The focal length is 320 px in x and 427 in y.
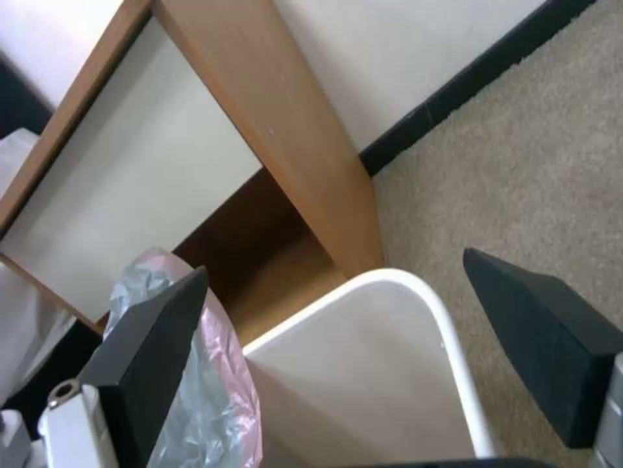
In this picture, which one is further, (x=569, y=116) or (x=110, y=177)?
(x=569, y=116)

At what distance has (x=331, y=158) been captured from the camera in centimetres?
52.6

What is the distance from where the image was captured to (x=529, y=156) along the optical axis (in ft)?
1.59

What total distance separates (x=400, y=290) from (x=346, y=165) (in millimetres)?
452

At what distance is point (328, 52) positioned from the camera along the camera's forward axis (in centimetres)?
59.9

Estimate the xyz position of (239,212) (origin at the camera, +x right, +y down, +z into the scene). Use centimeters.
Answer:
(-17.0, -4.1, 74.7)

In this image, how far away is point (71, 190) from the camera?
1.208ft

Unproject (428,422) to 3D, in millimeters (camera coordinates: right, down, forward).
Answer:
(78, 93, 209)

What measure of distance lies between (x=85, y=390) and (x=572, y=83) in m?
0.66

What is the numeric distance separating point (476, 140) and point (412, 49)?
0.17 metres

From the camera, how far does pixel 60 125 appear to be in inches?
11.99

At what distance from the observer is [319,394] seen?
20.5cm

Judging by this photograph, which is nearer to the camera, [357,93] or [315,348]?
[315,348]

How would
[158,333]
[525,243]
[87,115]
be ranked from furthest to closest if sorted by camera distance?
1. [525,243]
2. [87,115]
3. [158,333]

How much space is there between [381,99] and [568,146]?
0.32 m

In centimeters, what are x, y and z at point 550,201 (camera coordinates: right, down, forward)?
(32.6, -3.5, 42.8)

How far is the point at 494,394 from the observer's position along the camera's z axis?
360mm

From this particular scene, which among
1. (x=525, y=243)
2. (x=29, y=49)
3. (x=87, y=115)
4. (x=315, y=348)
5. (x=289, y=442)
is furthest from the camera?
(x=29, y=49)

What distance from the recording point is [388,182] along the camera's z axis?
67.5cm

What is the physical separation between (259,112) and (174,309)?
283 millimetres

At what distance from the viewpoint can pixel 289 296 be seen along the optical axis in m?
0.58

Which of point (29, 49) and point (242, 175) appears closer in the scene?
point (242, 175)

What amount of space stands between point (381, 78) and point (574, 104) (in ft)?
1.02
